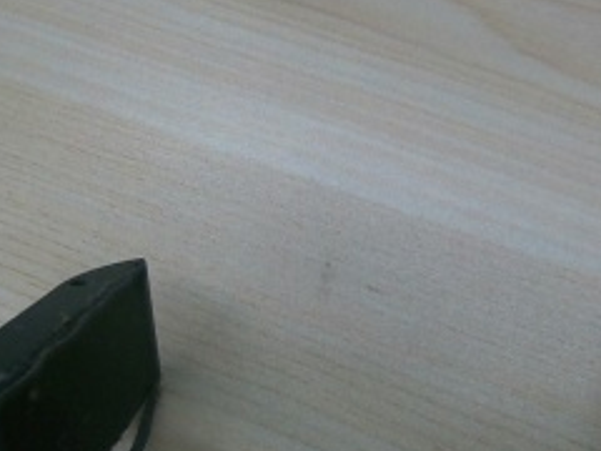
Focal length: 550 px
From the lens, point (494, 219) is about 10.9 cm away.
Point (482, 98) and point (11, 106) are 11.0 cm apart.
The direct distance between point (439, 221) and point (472, 389) works out to 3.4 cm.
The actual distance between point (116, 236) and point (494, 219) is close to 7.8 cm.
The estimated depth of point (439, 221) from the camera is 11.0 cm.
The extra depth of point (116, 236) over point (472, 389) is 2.3 cm.
Point (11, 106) is at a depth of 13.6 cm.
